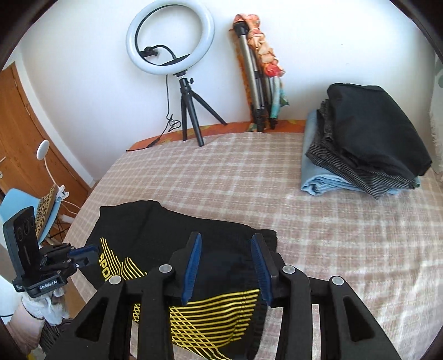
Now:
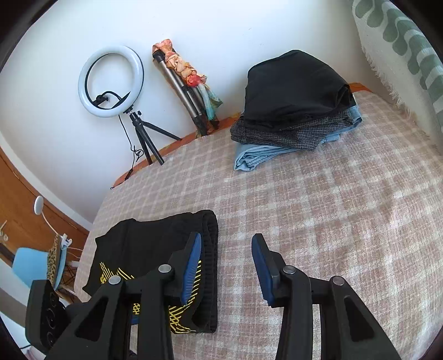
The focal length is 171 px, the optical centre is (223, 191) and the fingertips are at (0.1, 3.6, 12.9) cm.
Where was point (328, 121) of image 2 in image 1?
[398, 178]
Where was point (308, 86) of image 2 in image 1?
[396, 139]
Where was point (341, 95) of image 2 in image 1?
[425, 168]
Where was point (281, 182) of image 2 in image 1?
[345, 221]
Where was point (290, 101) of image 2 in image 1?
[383, 150]
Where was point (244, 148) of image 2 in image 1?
[319, 171]
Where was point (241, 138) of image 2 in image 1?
[317, 158]
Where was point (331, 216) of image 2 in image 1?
[379, 269]
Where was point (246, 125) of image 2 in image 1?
[332, 150]
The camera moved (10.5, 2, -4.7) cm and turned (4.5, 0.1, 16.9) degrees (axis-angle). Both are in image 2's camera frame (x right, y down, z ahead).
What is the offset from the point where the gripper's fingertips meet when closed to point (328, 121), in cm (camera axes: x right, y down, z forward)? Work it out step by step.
Match in image 1: (398, 178)
Lens distortion: too large to triangulate
Depth ≈ 21.5 cm
Right of the camera ≈ 16.5 cm
Down from the camera ≈ -11.0 cm
From the fingertips = (right, down, depth) − fingertips = (16.5, -11.0, 21.5) − (0.1, 3.6, 12.9) = (16.4, -14.6, 8.6) cm
Between the fingers? no
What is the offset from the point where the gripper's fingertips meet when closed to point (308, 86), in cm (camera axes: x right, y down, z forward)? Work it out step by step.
Match in image 1: (396, 139)
Lens distortion: too large to triangulate
Depth ≈ 20.8 cm
Right of the camera ≈ 13.5 cm
Down from the camera ≈ -16.6 cm
From the fingertips = (right, down, depth) − fingertips = (13.5, -16.6, 20.8) − (0.1, 3.6, 12.9) = (13.4, -20.2, 7.9) cm
Between the fingers? no
